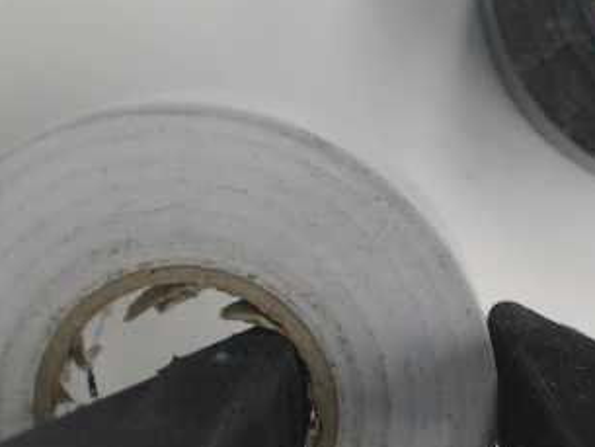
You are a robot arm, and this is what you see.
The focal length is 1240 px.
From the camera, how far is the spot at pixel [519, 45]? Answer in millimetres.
Roughly 173 millimetres.
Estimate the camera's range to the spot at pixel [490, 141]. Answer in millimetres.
Roughly 195 millimetres.
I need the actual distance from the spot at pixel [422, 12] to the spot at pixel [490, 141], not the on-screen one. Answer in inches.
Roughly 1 inch.
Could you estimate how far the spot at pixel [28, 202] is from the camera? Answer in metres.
Roughly 0.13 metres.
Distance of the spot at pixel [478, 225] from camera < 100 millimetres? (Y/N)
N.
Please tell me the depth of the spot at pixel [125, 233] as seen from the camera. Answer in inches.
Roughly 5 inches.
